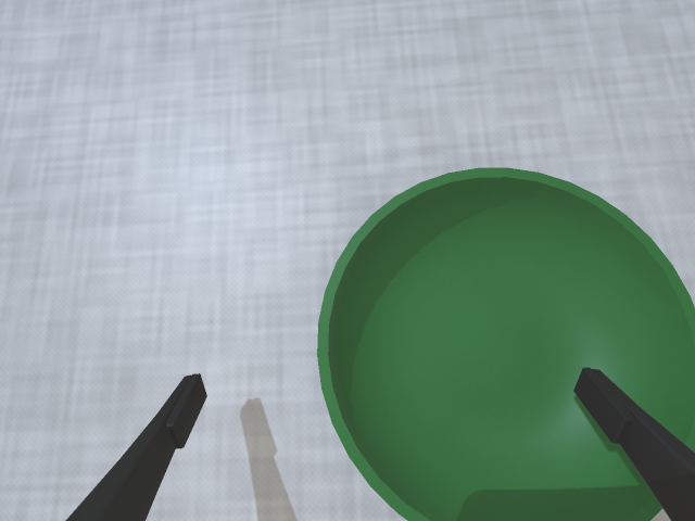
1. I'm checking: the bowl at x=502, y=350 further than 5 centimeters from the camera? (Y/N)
Y
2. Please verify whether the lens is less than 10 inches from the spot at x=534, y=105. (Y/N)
Y
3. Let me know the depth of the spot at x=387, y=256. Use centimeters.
11
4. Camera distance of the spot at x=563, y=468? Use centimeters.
10
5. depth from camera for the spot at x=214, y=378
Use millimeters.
117
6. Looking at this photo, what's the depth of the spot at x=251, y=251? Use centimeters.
13
